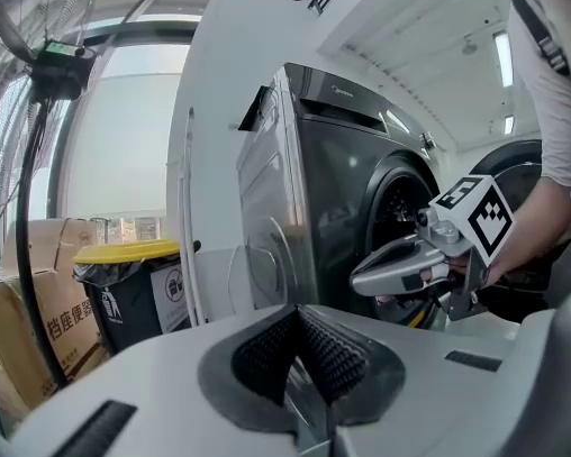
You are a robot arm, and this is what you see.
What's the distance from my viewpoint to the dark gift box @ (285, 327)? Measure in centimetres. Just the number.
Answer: not in view
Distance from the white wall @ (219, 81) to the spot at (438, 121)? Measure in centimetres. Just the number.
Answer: 457.6
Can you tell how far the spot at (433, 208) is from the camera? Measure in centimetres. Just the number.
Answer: 16.0
